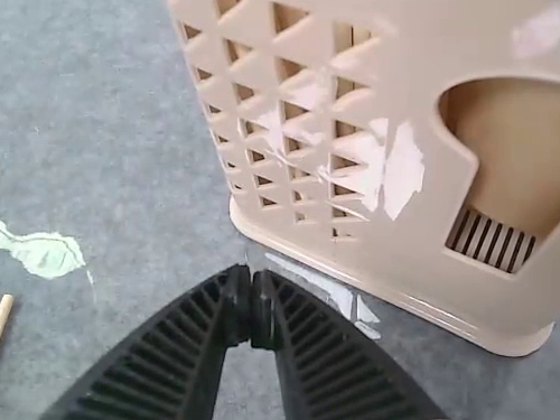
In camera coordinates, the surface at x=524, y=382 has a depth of 7.5 in.
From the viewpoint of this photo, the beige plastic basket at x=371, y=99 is 4.6 in away.
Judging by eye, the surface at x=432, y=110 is 4.3 in from the camera.
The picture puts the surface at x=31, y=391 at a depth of 8.0 in.
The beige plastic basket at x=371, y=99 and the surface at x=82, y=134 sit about 7.7 in from each other.
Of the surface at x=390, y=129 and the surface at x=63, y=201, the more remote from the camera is the surface at x=63, y=201.
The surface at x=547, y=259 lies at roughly 5.3 in from the camera.
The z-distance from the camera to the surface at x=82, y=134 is 10.5 in.
